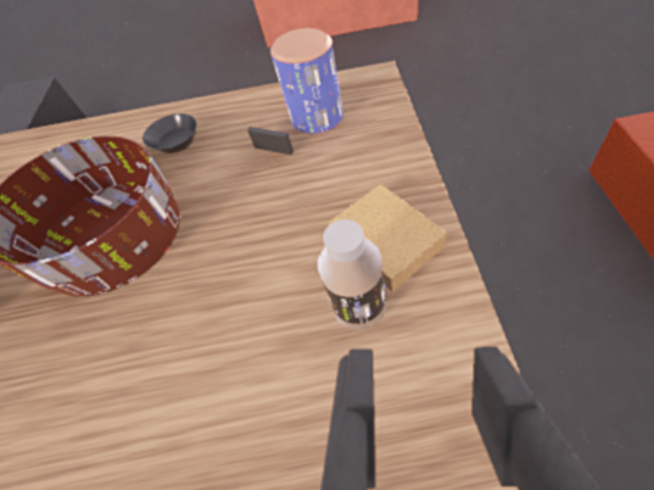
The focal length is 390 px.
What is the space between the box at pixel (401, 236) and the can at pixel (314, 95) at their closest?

around 0.143 metres

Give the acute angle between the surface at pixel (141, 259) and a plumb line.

around 8 deg

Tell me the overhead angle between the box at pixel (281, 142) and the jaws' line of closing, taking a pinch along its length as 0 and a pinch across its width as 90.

around 21 deg

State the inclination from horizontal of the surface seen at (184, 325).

around 0 deg

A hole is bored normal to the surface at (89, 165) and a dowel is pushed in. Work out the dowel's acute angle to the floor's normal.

around 86 deg

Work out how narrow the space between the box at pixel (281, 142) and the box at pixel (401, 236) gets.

around 0.141 metres

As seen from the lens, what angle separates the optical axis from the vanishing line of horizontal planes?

around 53 deg

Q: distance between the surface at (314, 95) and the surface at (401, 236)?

around 0.223 metres

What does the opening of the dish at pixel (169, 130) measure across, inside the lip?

around 0.073 metres

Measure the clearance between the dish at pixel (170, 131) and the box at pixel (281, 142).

around 0.084 metres

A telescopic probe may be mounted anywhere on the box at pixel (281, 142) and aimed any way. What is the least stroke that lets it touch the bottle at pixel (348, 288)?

around 0.215 metres

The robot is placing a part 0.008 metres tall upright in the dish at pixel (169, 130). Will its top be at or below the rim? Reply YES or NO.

YES

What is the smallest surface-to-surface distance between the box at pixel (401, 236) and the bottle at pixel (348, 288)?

around 0.007 metres

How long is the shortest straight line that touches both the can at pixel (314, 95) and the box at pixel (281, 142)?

around 0.035 metres

